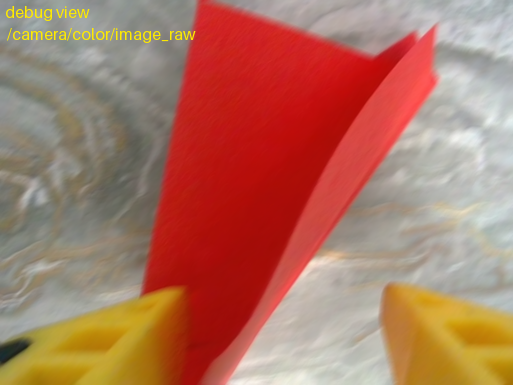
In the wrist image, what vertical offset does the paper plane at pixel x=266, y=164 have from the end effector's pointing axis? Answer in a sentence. You need 2.9 cm up.
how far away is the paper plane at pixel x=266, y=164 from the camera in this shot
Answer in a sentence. That's 10.6 cm.
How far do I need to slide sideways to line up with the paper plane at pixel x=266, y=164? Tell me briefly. Approximately 0.6 cm left.
